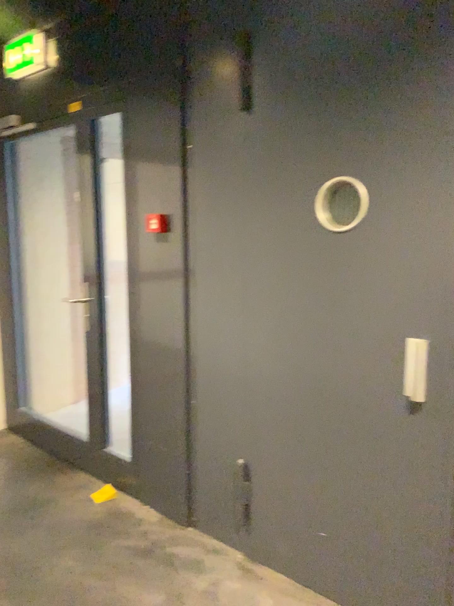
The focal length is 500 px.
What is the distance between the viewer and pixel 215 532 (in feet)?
7.86

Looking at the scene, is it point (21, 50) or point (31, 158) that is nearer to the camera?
point (21, 50)

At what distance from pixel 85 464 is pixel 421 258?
92.1 inches

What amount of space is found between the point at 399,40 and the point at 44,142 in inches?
114

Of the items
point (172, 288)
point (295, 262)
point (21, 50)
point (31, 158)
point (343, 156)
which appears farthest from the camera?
point (31, 158)

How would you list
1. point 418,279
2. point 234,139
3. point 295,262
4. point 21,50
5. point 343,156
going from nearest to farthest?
point 418,279 < point 343,156 < point 295,262 < point 234,139 < point 21,50

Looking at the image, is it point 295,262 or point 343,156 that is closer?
point 343,156

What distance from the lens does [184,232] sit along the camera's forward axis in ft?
7.62

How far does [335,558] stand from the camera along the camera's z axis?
197 cm

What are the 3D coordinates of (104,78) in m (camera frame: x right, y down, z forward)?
(-0.63, -1.13, 2.55)

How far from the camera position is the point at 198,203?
2.25 meters

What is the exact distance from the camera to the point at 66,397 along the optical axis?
3.97m

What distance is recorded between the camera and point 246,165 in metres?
2.06

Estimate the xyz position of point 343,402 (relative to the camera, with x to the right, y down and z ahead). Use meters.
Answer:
(0.43, 0.38, 1.88)

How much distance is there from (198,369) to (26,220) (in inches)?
86.2

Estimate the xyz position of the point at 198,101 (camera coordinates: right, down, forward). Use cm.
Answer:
(-13, -87, 220)

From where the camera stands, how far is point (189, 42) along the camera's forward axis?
7.19 ft

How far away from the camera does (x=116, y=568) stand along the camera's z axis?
2195 mm

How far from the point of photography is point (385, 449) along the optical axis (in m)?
1.79

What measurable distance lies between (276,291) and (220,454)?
841 mm

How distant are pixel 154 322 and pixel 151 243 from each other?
382 mm

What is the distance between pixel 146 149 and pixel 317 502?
67.9 inches
